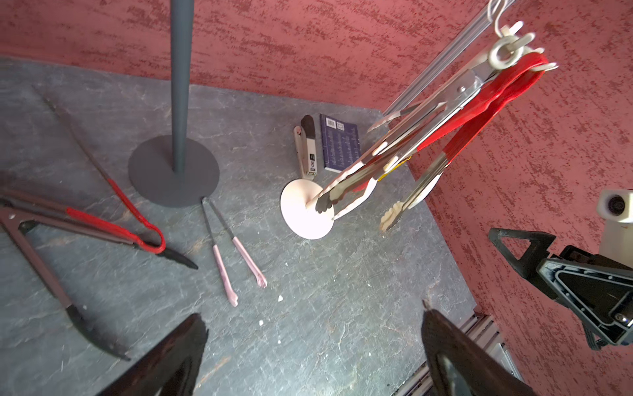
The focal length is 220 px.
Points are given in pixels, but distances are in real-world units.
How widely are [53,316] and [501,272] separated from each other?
958 millimetres

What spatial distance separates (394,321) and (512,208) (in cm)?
45.6

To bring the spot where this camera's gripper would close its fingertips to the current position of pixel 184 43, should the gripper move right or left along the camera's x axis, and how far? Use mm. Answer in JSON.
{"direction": "left", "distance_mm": 131}

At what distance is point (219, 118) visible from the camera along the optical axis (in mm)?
498

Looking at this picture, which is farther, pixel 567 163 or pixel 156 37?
pixel 567 163

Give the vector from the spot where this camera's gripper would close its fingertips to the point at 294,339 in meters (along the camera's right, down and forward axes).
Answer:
(-0.035, 0.185, 0.295)

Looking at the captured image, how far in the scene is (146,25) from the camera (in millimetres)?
393

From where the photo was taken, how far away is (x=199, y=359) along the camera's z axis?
93 mm

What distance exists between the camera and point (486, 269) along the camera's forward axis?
2.259 ft

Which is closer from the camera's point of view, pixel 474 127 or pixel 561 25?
pixel 474 127

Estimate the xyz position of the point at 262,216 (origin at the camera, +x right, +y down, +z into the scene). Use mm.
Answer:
(-105, 39, 455)

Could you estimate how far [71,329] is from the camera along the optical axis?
0.885 ft

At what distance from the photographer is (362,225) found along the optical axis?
1.910 ft

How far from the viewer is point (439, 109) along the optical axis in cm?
22.7

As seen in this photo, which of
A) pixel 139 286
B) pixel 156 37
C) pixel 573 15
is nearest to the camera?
pixel 139 286

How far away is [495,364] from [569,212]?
28.98 inches

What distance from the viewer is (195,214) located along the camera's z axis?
0.394m

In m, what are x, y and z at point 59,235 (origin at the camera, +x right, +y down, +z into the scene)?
(-0.343, 0.049, 0.298)

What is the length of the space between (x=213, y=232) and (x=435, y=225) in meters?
0.684

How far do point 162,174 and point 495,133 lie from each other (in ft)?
2.746

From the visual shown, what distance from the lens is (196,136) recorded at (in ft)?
1.495

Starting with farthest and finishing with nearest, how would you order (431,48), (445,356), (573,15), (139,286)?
(431,48), (573,15), (139,286), (445,356)

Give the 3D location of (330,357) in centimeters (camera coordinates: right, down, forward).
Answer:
(3.0, 27.6, 40.8)

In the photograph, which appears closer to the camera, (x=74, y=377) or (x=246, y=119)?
(x=74, y=377)

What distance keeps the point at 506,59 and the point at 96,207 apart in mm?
527

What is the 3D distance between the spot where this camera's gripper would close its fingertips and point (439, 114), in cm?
22.5

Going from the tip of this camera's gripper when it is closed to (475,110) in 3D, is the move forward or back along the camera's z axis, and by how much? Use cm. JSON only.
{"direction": "forward", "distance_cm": 12.5}
